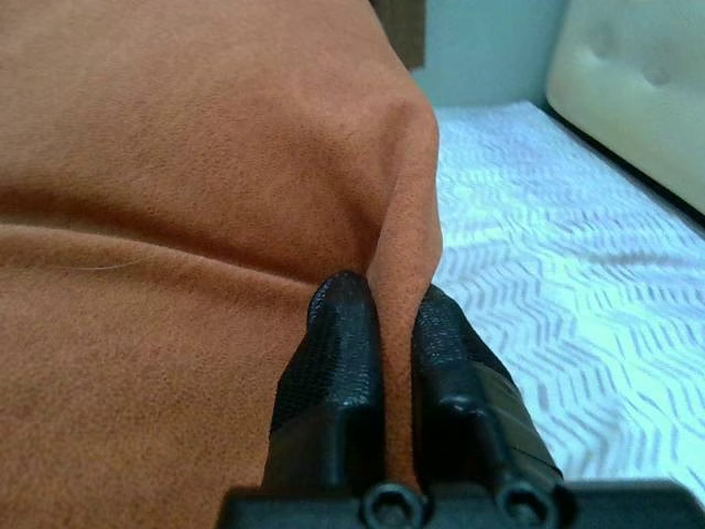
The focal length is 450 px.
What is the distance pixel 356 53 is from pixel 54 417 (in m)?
0.111

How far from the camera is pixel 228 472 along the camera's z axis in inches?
3.47

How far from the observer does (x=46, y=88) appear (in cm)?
11.1

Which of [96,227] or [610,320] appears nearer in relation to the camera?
[96,227]

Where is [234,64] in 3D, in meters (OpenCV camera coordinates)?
(-0.030, -0.049, 0.111)

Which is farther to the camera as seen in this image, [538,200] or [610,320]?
[538,200]

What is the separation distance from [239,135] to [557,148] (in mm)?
894

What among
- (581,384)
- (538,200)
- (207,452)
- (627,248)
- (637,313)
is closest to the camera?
(207,452)

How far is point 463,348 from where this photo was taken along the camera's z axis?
0.065 meters

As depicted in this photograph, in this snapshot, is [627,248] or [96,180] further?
[627,248]

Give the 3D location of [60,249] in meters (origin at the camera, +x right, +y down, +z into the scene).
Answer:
(-0.067, -0.003, 0.102)

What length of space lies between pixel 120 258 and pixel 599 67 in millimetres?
963

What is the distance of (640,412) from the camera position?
1.349 ft

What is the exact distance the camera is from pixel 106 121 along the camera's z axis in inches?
4.17

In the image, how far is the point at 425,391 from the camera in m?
0.062

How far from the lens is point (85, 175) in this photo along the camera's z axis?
10.3cm

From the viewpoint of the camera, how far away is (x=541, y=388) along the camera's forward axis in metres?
0.431

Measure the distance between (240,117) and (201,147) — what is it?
12mm

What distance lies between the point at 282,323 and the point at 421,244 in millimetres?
38

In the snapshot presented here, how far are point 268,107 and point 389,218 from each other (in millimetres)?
43

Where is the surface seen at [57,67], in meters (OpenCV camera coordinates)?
(-0.075, -0.049, 0.113)

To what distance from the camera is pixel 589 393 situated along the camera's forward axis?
42.5 cm

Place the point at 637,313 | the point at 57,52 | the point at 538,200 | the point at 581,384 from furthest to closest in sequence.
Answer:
the point at 538,200 → the point at 637,313 → the point at 581,384 → the point at 57,52
